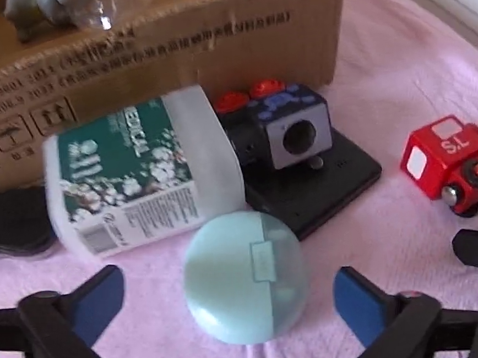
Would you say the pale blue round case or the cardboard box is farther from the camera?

It would be the cardboard box.

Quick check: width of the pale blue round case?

Approximately 2.0 in.

